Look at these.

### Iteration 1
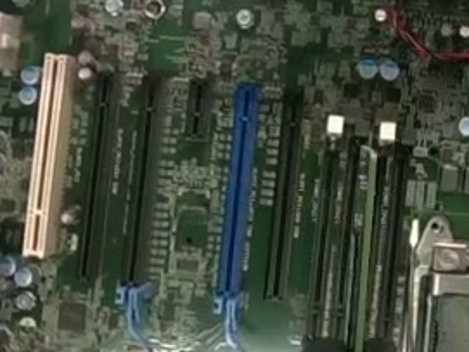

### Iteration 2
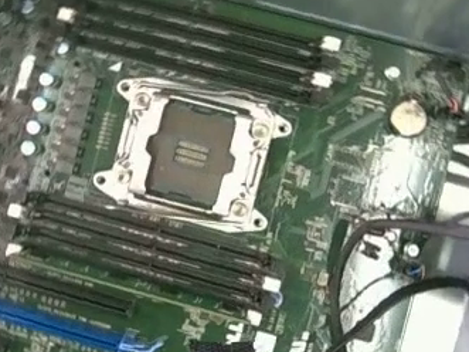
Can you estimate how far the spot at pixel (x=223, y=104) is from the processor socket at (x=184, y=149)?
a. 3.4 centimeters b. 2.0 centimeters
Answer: a. 3.4 centimeters
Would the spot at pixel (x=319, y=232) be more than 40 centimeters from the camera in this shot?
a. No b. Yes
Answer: a. No
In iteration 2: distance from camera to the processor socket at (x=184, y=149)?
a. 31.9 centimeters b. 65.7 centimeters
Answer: a. 31.9 centimeters
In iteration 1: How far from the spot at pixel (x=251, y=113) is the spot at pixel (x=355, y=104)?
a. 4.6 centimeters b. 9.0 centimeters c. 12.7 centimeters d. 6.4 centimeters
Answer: a. 4.6 centimeters
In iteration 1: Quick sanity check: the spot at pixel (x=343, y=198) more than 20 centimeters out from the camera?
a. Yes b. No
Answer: a. Yes
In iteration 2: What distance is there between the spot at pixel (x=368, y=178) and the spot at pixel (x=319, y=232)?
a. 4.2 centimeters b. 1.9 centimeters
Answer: a. 4.2 centimeters
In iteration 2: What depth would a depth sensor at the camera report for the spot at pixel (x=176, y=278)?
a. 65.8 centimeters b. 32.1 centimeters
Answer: b. 32.1 centimeters
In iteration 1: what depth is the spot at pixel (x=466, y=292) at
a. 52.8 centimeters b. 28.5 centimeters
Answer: b. 28.5 centimeters
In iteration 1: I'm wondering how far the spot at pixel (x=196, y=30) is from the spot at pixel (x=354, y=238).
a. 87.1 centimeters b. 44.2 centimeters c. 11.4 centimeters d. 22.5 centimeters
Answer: c. 11.4 centimeters
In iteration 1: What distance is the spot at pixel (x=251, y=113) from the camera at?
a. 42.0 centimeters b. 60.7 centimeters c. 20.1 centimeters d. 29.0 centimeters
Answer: d. 29.0 centimeters
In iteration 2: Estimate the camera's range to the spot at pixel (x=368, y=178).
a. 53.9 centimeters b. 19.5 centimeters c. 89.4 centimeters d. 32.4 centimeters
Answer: d. 32.4 centimeters
